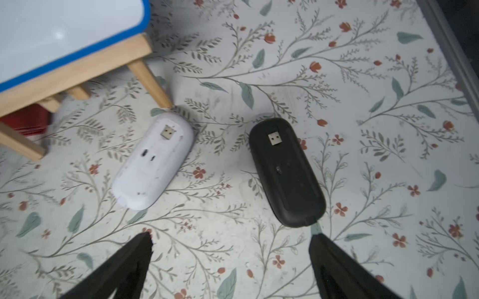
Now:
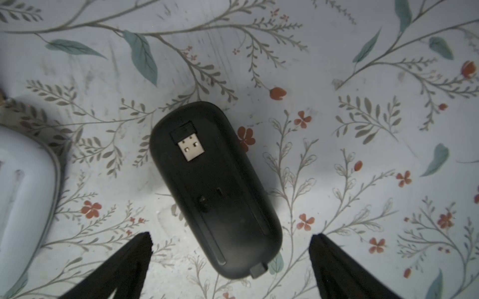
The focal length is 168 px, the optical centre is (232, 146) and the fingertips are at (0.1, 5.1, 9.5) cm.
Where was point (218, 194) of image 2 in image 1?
[288, 167]
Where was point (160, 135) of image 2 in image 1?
[257, 129]
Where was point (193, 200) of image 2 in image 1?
[272, 167]
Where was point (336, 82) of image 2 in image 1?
[359, 121]
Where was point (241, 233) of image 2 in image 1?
[301, 191]
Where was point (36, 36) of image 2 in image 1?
[196, 79]
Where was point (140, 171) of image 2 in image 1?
[234, 154]
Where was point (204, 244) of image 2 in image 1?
[276, 199]
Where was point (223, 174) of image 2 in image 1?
[291, 156]
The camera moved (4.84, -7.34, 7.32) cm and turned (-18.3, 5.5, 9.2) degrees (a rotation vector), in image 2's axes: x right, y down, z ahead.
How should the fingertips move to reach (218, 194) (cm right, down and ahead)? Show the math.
Same point in image 1: (288, 167)
Lens distortion: small
Without the rotation = (288, 167) rotated by (18.3, -5.5, -9.2) degrees = (270, 105)
Disparity in y = 105 - 194 = -89 px
Pixels from centre = 105 - 146 = -41 px
Depth = (focal length × move down - pixels from centre × move ahead) / disparity = (168 × (-7.34) - (-41) × 7.32) / (-89) = (-1233.12 - (-300.12)) / (-89) = -933 / (-89) = 10.5 cm
Right of the camera ≈ -0.8 cm
Down from the camera ≈ 2.8 cm
Offset = (right, down, depth) - fingertips = (-0.8, 2.8, 10.5) - (0.1, 5.1, 9.5) = (-0.9, -2.3, 1.0) cm
If I closed now, would that point be between the fingertips? no
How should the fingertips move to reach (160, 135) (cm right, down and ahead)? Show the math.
Same point in image 1: (257, 129)
Lens distortion: small
Without the rotation = (257, 129) rotated by (18.3, -5.5, -9.2) degrees = (234, 69)
Disparity in x = 234 - 160 = 74 px
Pixels from centre = 234 - 232 = 2 px
Depth = (focal length × move right - pixels from centre × move ahead) / disparity = (168 × 4.84 - 2 × 7.32) / 74 = (813.12 - 14.64) / 74 = 798.48 / 74 = 10.8 cm
Right of the camera = (x - centre x) × depth / focal length = (160 - 232) × 10.8 / 168 = -4.6 cm
Down from the camera = (y - centre y) × depth / focal length = (135 - 146) × 10.8 / 168 = -0.7 cm
Offset = (right, down, depth) - fingertips = (-4.6, -0.7, 10.8) - (0.1, 5.1, 9.5) = (-4.7, -5.8, 1.3) cm
If I closed now, would that point be between the fingertips? no
